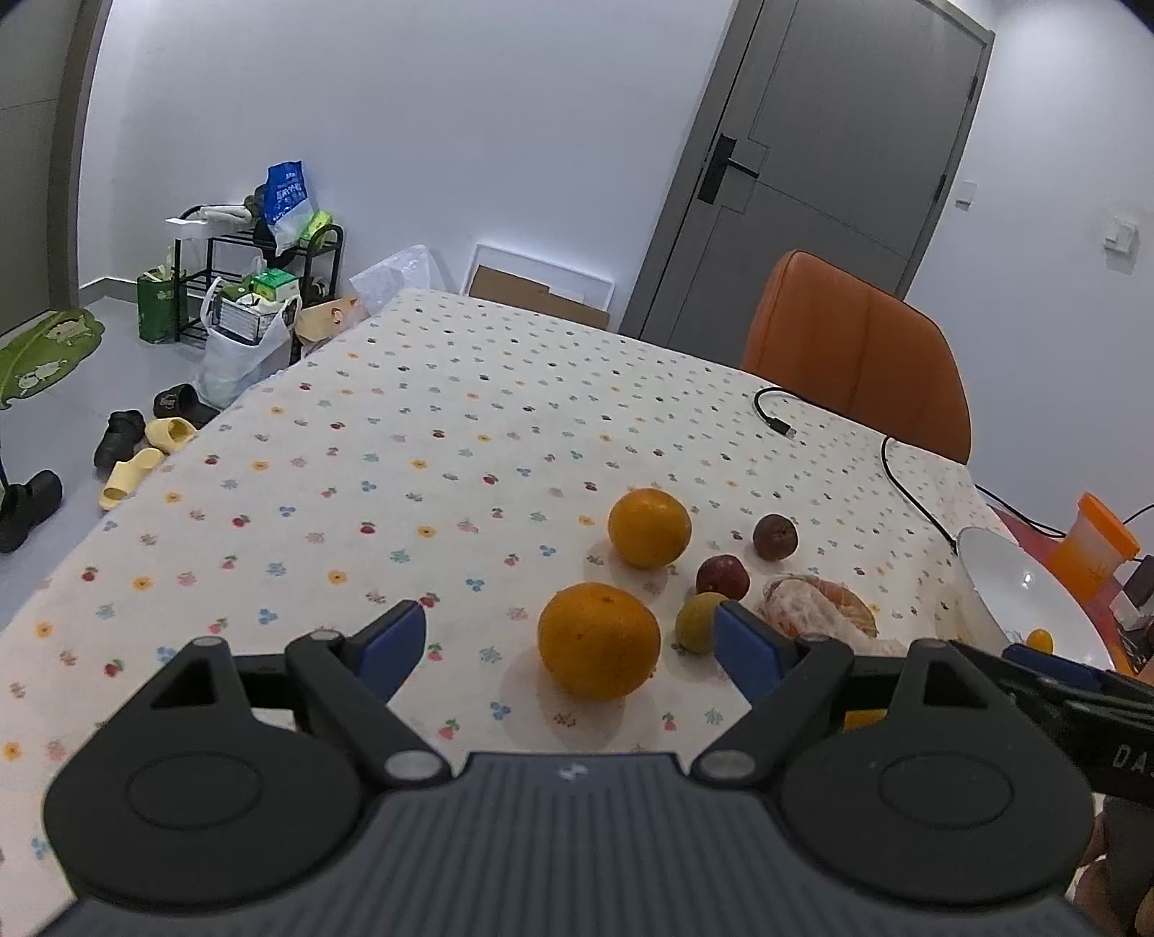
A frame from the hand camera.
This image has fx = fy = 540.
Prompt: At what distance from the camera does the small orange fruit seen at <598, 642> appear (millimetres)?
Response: 168 mm.

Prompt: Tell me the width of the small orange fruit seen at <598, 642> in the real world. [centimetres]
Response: 4.2 cm.

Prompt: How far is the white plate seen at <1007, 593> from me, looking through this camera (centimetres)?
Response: 32.5 cm.

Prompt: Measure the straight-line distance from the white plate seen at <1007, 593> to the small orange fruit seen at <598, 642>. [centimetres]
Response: 38.3 cm.

